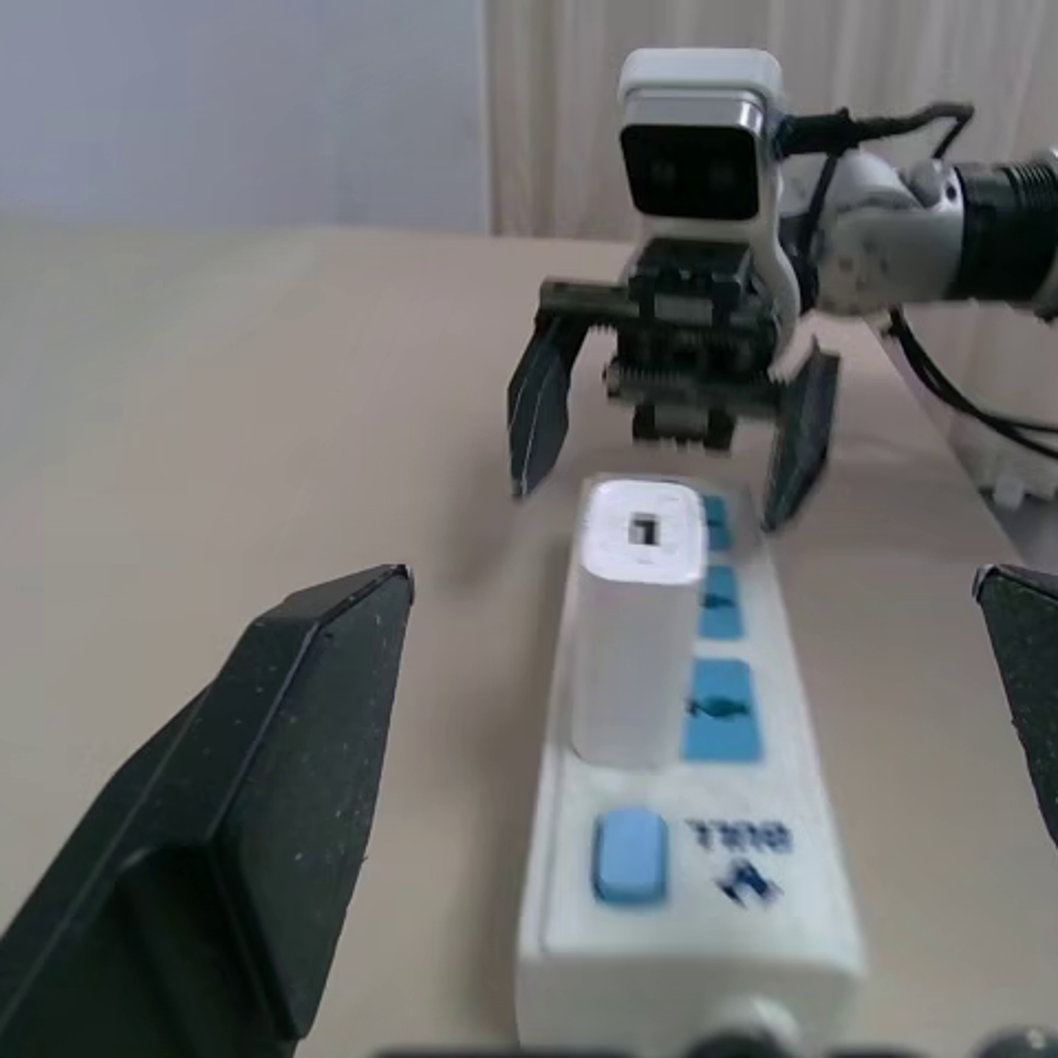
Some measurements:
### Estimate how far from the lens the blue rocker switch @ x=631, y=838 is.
6.4 inches

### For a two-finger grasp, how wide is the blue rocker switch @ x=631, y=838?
0.5 inches

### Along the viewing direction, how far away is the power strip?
6.0 inches

